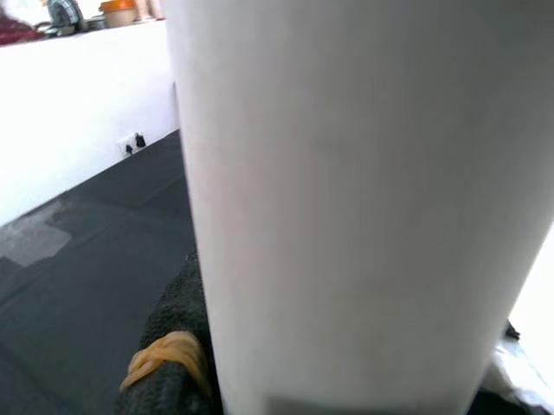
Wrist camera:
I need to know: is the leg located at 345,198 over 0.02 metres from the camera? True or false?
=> True.
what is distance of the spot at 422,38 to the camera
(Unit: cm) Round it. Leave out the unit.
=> 4
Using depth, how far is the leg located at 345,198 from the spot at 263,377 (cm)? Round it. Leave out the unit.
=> 4
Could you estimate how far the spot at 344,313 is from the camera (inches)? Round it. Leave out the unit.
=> 2
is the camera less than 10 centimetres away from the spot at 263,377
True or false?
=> True.
